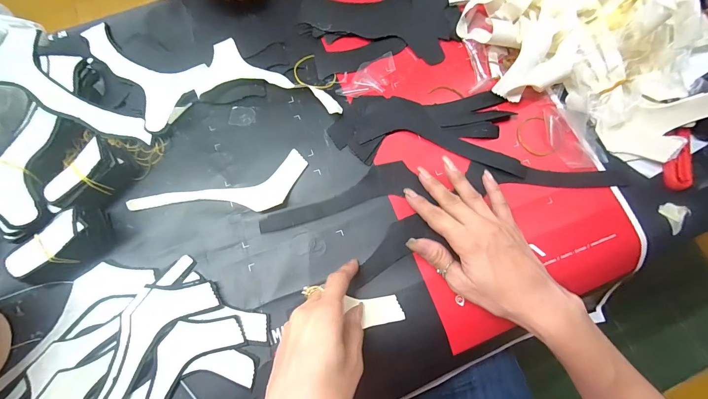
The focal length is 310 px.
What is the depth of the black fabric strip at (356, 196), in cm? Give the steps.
Opposite edges: (258, 225), (426, 191)
True size ≈ 18.1 cm
Apparent size = √((426 − 258)² + (225 − 191)²) = 171 px
Distance from the camera = focal length × true size ÷ apparent size = 310 × 18.1 ÷ 171 = 32.8 cm
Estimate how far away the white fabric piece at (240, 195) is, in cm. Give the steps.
Opposite edges: (130, 210), (303, 157)
True size ≈ 19.0 cm
Apparent size = √((303 − 130)² + (210 − 157)²) = 181 px
Distance from the camera = focal length × true size ÷ apparent size = 310 × 19.0 ÷ 181 = 32.5 cm
